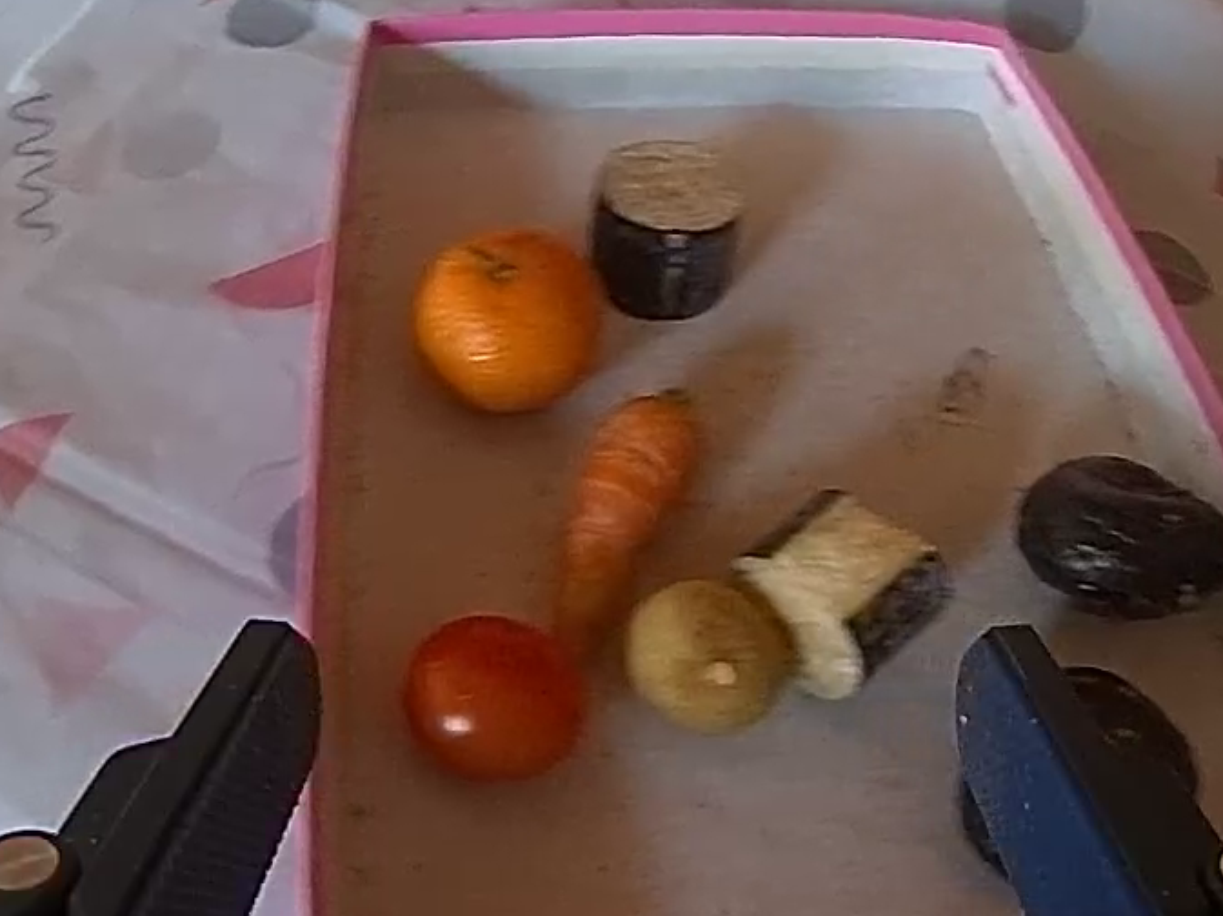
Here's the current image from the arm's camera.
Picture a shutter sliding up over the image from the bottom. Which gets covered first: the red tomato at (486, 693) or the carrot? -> the red tomato
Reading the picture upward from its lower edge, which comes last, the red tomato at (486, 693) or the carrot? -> the carrot
